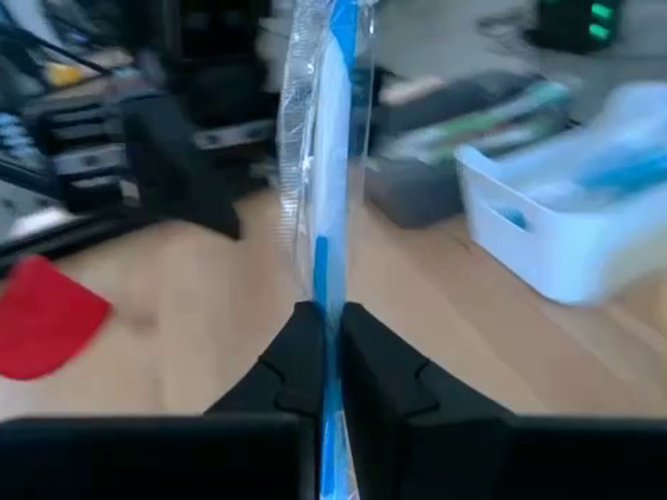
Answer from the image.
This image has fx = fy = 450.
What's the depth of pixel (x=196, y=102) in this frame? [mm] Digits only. 227
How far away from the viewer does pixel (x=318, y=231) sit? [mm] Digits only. 109
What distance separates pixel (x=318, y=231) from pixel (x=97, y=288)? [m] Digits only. 0.45
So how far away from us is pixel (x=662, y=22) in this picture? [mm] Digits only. 3182
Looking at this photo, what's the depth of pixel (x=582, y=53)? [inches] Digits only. 121
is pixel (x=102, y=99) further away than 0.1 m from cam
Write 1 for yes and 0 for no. 1
